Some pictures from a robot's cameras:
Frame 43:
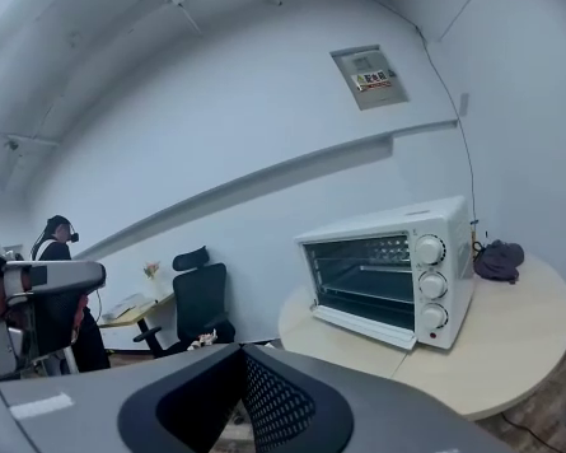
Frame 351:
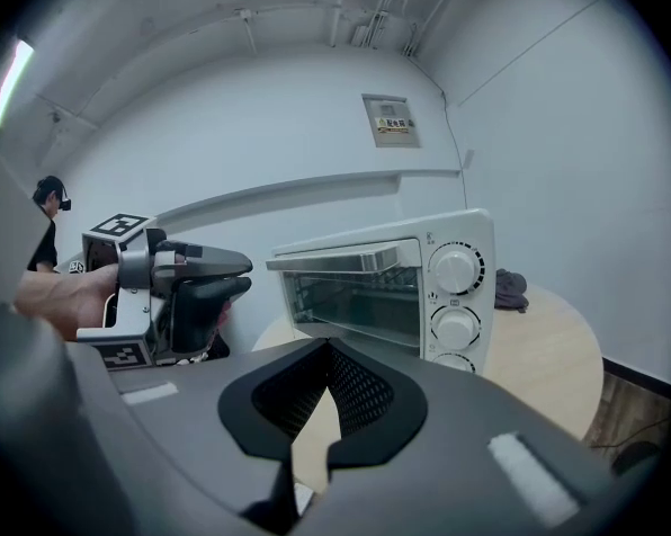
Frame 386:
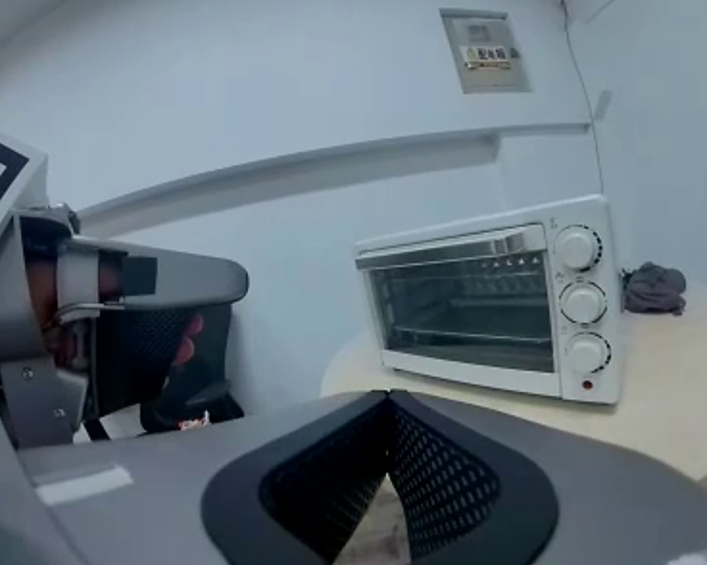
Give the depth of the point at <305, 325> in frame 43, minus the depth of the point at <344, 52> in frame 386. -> -0.60m
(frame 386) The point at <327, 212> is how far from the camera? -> About 1.37m
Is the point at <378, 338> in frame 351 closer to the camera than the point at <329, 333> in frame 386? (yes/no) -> Yes
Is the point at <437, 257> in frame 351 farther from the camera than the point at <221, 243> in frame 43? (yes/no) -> No
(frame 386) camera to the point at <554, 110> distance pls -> About 1.20m
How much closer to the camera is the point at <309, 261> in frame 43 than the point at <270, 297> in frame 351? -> 0.67m
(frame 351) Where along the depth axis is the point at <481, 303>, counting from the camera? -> About 0.13m
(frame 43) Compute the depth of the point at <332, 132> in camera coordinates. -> About 1.29m
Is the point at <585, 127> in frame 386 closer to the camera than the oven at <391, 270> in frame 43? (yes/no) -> No
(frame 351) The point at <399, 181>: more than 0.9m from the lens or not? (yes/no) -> Yes
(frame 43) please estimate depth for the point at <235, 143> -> About 1.33m
